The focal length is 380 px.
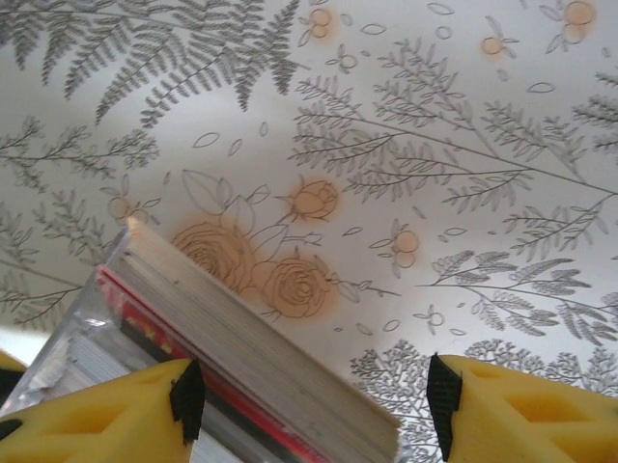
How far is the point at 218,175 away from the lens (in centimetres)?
16.9

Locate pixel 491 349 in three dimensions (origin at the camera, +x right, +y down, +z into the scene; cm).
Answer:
(7.9, 5.3, 16.6)

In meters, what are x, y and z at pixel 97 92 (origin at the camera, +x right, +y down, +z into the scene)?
(-0.098, -0.064, 0.171)

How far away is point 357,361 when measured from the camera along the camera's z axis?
166 mm

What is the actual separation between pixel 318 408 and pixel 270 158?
110 mm

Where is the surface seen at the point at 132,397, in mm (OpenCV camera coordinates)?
(-34, 31, 70)

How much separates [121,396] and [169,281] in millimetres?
30

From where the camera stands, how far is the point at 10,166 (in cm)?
17.0

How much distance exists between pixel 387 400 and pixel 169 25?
0.644 ft

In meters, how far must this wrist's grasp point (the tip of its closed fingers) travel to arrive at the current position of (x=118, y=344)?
0.053

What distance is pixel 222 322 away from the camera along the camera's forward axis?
0.094 metres

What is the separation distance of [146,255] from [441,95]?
5.60 inches

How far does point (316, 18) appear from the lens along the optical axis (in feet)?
0.562

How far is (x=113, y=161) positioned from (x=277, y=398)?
134mm

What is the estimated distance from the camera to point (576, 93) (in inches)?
6.67

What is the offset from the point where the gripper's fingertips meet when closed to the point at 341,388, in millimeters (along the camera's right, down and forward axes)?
(6, 4, 1)

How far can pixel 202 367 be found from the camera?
0.093m

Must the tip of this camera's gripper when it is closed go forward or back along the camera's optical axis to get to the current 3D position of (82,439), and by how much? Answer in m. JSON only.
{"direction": "back", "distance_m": 0.035}

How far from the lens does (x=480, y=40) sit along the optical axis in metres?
0.170

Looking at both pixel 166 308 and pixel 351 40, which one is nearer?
pixel 166 308

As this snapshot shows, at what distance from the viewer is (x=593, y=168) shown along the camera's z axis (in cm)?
16.8

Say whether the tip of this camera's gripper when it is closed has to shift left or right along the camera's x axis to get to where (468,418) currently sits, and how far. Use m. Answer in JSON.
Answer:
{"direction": "right", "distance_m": 0.029}

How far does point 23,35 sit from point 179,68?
2.90 inches

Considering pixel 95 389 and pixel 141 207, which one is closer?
pixel 95 389

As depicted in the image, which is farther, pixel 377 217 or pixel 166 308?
pixel 377 217
